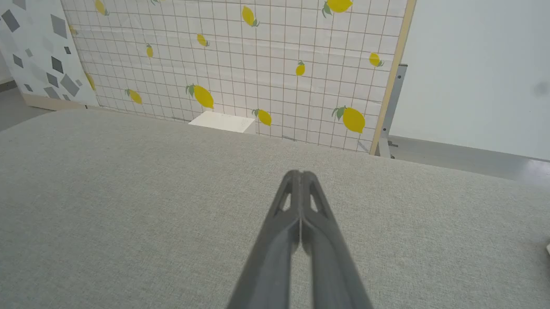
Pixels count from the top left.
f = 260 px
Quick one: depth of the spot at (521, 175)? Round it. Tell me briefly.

98 cm or so.

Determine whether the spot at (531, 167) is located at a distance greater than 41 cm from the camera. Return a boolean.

true

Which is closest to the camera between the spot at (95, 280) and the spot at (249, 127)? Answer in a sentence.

It looks like the spot at (95, 280) is nearer.

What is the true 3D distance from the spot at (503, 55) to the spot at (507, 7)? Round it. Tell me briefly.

About 15 cm, straight-line.

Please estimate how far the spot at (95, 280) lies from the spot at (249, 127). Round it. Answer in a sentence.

They're about 79 cm apart.

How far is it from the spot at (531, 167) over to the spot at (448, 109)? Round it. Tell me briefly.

Looks like 43 cm.

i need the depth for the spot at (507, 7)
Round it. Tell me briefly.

Around 73 cm.

